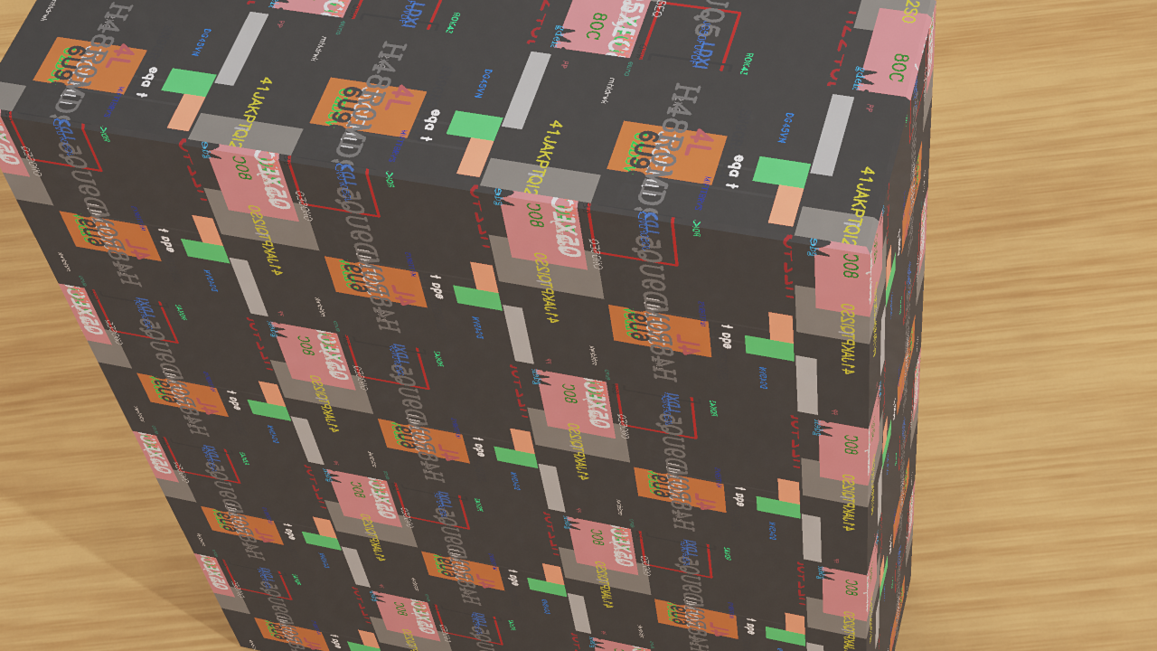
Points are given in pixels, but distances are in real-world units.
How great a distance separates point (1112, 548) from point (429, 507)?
18.2 cm

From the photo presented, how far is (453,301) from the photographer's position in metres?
0.38

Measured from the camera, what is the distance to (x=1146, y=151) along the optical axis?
1.947 ft

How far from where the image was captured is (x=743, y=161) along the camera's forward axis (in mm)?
343

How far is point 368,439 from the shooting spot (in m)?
0.42

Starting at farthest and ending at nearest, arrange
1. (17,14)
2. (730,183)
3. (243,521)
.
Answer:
(17,14) → (243,521) → (730,183)

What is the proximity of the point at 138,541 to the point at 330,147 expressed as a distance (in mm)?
228

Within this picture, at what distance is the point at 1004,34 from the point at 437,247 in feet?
1.02

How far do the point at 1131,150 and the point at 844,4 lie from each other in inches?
10.14

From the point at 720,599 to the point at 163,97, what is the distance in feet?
0.51

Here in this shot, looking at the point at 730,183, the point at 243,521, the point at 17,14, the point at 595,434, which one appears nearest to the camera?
the point at 730,183

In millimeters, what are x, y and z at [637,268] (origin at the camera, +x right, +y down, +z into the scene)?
(10, -9, 351)

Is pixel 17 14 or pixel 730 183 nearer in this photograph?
pixel 730 183

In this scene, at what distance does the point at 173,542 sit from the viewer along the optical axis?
1.809ft

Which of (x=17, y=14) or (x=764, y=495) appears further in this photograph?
(x=17, y=14)

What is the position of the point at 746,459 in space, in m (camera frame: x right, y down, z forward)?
(0.031, 0.025, 0.390)

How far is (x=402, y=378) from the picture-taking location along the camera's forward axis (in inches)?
15.80

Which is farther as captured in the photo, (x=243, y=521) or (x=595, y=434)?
(x=243, y=521)

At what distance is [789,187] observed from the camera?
339mm

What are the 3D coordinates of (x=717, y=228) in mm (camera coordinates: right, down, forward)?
(22, -15, 336)

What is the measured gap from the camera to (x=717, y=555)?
1.388 feet

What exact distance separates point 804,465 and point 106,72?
0.467ft

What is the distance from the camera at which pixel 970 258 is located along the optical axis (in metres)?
0.58
